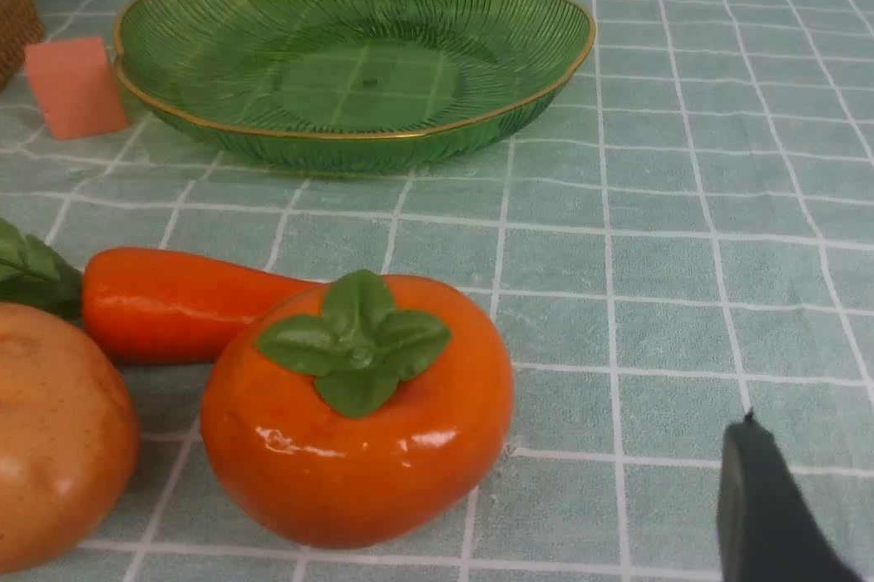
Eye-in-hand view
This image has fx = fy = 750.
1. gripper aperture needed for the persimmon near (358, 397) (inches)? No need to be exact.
approx. 3 in
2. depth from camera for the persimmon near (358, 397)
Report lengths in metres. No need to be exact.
approx. 0.20 m
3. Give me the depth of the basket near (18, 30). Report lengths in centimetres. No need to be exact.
approx. 43 cm
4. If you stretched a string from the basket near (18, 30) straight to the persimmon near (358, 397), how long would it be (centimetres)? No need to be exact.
approx. 39 cm
